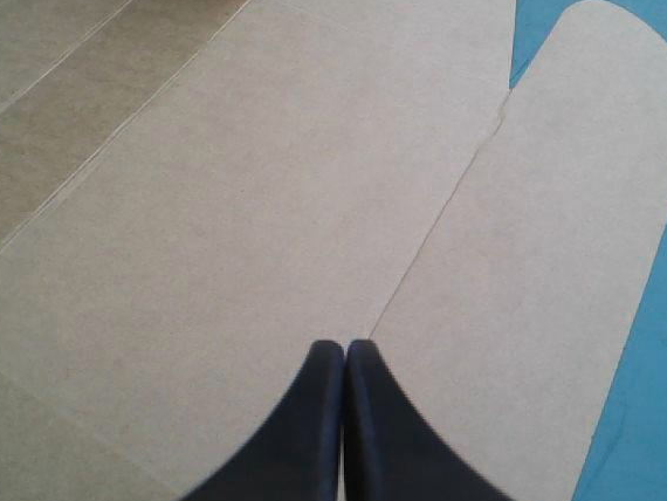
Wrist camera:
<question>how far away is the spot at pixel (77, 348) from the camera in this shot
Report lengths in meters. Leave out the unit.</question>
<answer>0.273</answer>
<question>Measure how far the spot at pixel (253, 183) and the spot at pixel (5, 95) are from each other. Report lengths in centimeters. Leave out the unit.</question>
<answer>18.3</answer>
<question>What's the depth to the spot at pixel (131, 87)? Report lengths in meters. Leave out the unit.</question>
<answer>0.365</answer>
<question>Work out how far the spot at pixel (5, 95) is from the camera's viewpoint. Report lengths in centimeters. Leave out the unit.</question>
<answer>36.9</answer>
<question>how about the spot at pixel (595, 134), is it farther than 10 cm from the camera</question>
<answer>yep</answer>
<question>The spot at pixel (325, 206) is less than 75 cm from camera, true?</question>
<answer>yep</answer>
